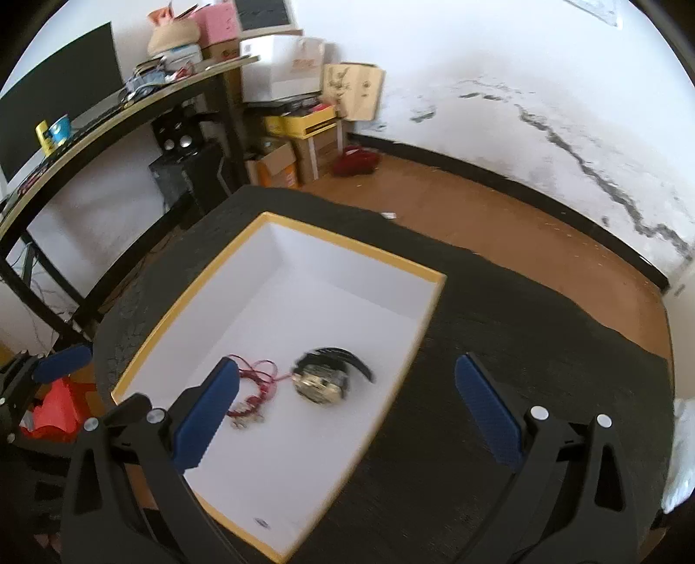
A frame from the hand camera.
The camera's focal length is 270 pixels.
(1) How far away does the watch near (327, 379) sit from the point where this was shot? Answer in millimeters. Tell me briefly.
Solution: The distance between the lens and the watch near (327, 379) is 270 mm.
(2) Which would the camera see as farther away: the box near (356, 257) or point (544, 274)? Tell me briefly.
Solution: Looking at the box near (356, 257) and point (544, 274), the one further back is point (544, 274).
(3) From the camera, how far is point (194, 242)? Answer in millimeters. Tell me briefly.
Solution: Point (194, 242) sits 473 mm from the camera.
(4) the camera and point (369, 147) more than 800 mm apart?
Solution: Yes.
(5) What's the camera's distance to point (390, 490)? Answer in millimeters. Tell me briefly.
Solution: The camera sees point (390, 490) at a depth of 227 mm.
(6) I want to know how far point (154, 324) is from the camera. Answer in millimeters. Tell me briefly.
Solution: From where the picture was taken, point (154, 324) is about 362 mm away.
